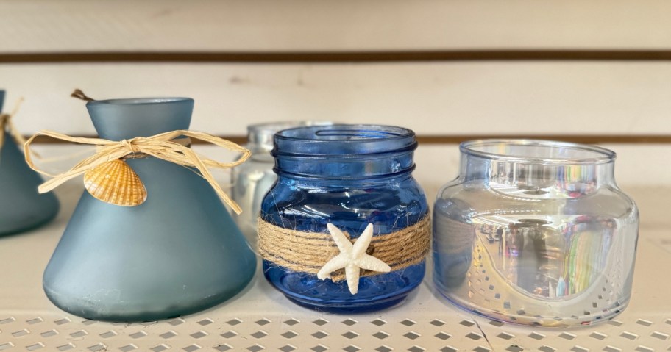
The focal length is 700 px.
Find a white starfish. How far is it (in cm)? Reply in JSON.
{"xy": [352, 258], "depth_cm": 37.6}
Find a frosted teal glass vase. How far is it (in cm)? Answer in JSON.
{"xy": [149, 234], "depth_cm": 39.7}
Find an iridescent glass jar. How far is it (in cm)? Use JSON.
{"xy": [535, 234], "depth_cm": 38.3}
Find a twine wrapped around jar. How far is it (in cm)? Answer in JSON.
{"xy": [326, 249], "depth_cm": 38.2}
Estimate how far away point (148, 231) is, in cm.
39.8
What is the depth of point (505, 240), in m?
0.39
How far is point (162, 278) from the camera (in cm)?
39.0
